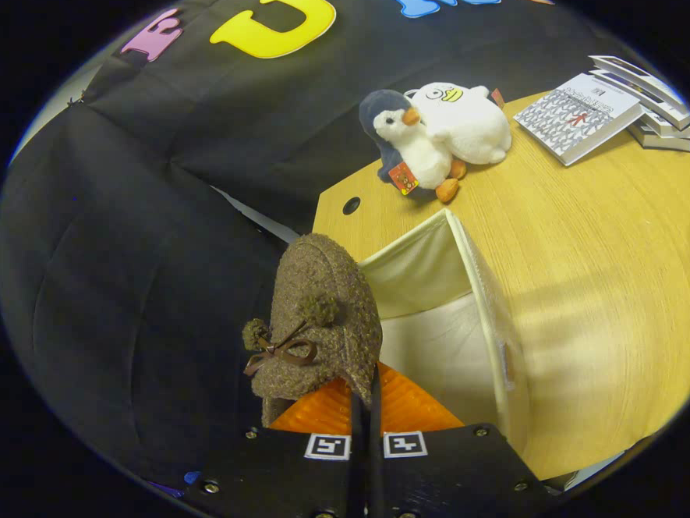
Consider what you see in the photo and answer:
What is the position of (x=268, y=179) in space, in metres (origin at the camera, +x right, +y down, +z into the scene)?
(-0.276, -0.326, 0.847)

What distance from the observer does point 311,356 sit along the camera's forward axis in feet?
0.385

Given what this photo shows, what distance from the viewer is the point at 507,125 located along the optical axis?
1.068 feet

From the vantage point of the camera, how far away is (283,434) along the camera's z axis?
2.64 inches

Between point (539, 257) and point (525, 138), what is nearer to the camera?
point (539, 257)

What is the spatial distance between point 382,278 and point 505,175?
1.020ft

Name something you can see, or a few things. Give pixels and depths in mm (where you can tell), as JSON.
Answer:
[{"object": "grey-and-white penguin", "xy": [409, 143], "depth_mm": 359}, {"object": "wooden table", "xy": [600, 249]}, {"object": "white duck", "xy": [468, 120], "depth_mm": 314}, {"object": "brown fuzzy shoe", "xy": [320, 311], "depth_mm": 127}, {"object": "white fabric storage box", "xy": [475, 288]}]

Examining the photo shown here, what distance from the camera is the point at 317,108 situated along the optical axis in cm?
62.0

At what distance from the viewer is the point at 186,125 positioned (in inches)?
25.01

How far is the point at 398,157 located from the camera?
37.9cm

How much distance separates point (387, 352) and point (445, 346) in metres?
0.094

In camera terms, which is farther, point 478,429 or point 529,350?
point 529,350

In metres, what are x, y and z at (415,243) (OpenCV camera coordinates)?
(0.060, -0.016, 0.215)

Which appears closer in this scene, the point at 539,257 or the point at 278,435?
the point at 278,435

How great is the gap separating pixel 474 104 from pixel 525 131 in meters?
0.145

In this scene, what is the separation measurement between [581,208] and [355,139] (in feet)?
2.112

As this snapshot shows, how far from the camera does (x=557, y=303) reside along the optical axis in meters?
0.227

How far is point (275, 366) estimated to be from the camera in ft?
0.406
